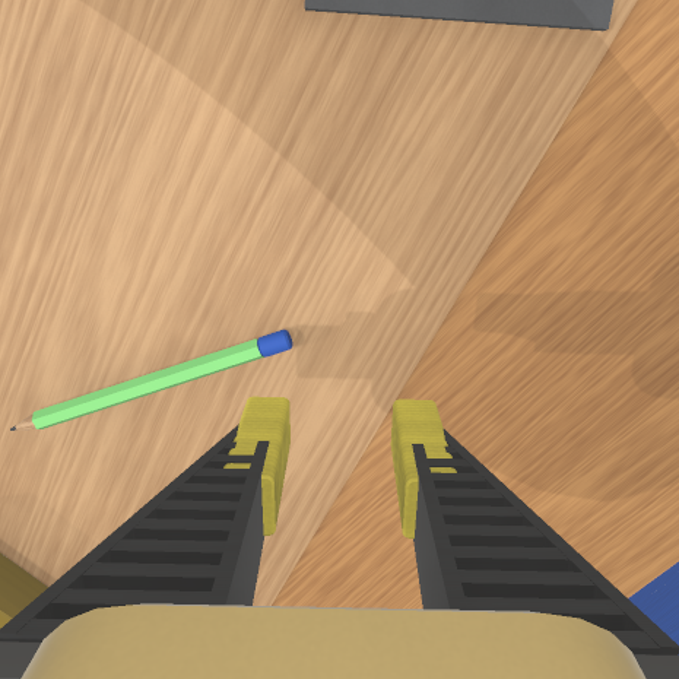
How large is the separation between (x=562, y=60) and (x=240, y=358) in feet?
0.56

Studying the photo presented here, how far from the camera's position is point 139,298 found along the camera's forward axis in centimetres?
24.0

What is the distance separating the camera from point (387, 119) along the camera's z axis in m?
0.21

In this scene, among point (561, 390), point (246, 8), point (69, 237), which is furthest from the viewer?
point (561, 390)

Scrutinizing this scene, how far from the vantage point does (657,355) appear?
9.85 inches

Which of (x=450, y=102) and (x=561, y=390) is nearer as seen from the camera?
(x=450, y=102)

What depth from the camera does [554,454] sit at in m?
0.27

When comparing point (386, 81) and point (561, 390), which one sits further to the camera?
point (561, 390)

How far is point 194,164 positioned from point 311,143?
4.7cm

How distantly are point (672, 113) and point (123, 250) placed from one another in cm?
22.5

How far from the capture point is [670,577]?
55.9 centimetres

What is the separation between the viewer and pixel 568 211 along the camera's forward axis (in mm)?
229

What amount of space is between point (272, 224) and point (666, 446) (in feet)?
0.69

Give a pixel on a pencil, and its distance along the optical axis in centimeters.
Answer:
[158,381], 24.4 centimeters

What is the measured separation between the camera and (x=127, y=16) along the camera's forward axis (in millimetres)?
203

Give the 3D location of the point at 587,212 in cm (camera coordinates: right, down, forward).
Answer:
(10.1, -5.2, 22.9)

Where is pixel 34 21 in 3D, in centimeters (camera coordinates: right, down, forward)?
(-11.2, -11.7, 20.4)

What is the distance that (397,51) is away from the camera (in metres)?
0.21
